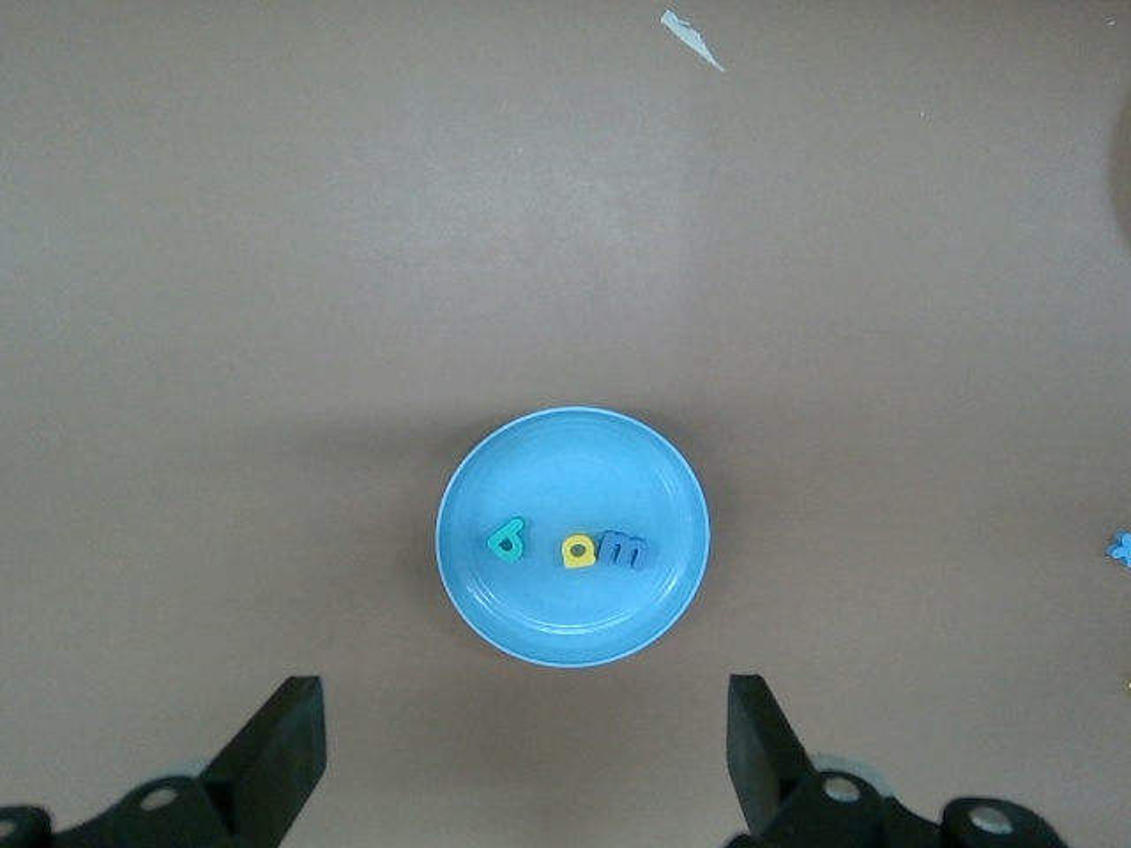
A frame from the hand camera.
width of the blue plate at (571, 469) in scene (cm):
19.6
the blue plate at (571, 469) depth (cm):
50.4
